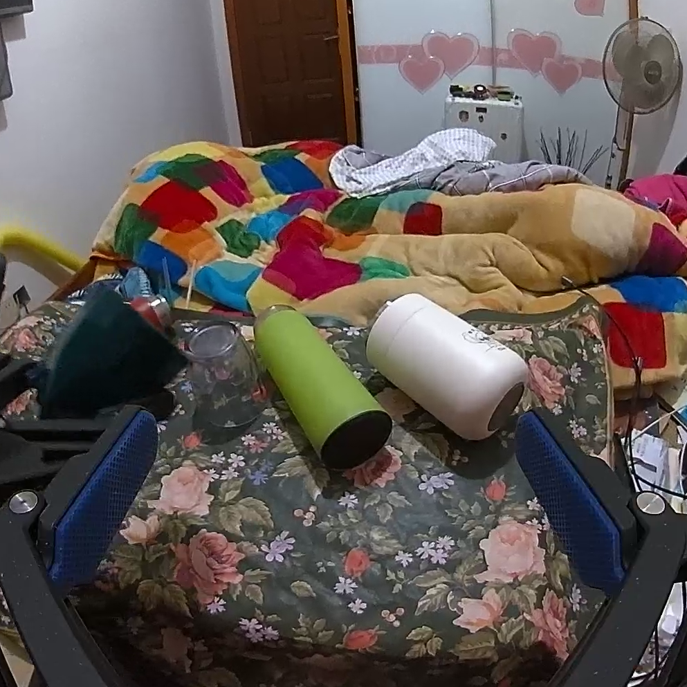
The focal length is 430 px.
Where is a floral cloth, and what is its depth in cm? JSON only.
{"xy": [405, 591], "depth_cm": 24.4}
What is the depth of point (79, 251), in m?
1.585
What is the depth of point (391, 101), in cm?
204.4
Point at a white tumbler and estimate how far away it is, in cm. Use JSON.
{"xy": [458, 373], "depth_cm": 31.6}
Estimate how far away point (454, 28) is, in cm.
176.1
